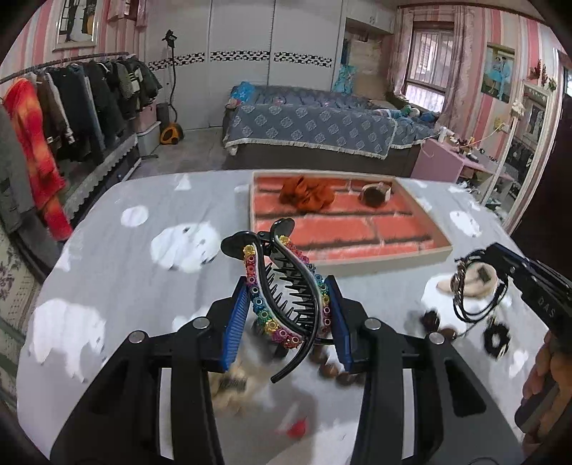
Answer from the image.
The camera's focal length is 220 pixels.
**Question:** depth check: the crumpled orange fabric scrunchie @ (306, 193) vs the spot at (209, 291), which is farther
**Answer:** The crumpled orange fabric scrunchie @ (306, 193).

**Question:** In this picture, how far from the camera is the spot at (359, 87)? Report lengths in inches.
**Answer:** 118.9 in.

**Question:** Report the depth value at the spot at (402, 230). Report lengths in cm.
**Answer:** 37.4 cm.

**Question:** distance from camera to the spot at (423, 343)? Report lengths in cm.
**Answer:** 6.1 cm.

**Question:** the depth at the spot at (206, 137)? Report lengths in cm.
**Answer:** 281.8 cm.

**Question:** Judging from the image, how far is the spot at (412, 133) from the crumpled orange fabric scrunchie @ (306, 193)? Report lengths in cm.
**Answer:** 181.0 cm.

